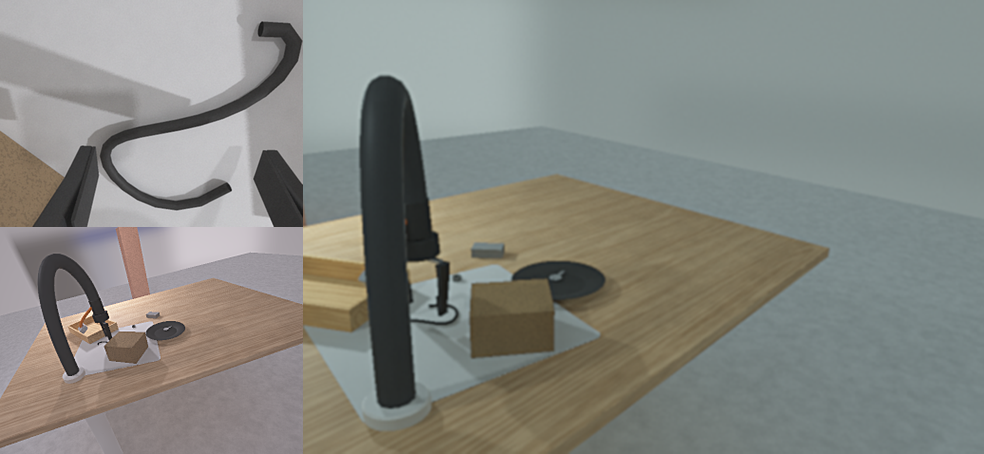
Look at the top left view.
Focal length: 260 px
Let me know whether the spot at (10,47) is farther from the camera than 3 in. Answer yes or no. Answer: Yes.
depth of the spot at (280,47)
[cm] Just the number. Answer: 12.1
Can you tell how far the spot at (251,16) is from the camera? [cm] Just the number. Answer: 11.4
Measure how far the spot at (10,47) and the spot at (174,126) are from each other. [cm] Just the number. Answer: 9.0
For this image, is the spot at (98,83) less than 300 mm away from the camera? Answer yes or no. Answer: Yes.
